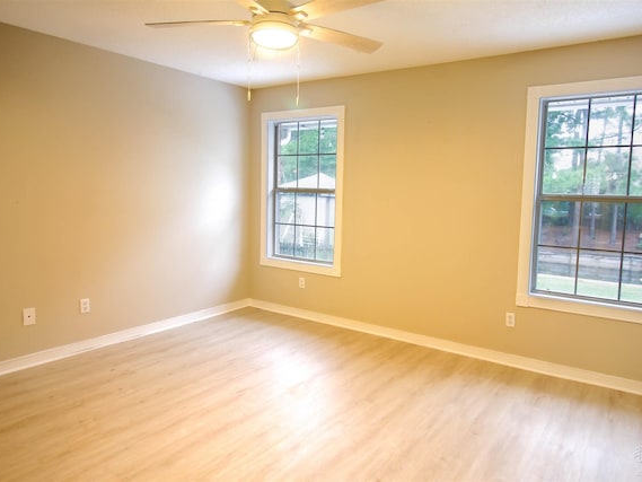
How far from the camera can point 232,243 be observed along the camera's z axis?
5.06 meters

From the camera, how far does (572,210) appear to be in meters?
3.37

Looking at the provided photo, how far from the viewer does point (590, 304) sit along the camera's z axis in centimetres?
324

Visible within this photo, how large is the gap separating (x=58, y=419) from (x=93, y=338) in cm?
122

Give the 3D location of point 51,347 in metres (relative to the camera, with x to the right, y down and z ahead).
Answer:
(-2.07, 0.82, 3.60)

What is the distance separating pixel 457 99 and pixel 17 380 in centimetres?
388

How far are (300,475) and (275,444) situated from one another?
0.31 metres

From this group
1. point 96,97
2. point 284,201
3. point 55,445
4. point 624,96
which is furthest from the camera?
point 284,201

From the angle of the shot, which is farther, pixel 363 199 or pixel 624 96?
pixel 363 199

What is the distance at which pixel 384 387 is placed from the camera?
3.18m

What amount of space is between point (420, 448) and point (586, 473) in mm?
810

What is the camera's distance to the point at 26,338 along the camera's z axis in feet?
11.3

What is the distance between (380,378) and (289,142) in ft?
9.15

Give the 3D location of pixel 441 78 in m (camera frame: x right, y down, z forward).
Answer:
(1.01, -1.36, 3.80)

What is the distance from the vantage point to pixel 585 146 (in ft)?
10.7

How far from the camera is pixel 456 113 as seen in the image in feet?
12.3

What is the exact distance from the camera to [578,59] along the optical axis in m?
3.19

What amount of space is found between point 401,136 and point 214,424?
2.78 m

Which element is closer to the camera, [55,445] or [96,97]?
[55,445]

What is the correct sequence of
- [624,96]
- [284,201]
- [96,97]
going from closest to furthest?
[624,96], [96,97], [284,201]

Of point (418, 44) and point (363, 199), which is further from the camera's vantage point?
point (363, 199)

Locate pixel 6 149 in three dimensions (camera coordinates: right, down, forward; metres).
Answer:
(-2.18, -0.63, 3.25)

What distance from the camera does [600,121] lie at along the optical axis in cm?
322
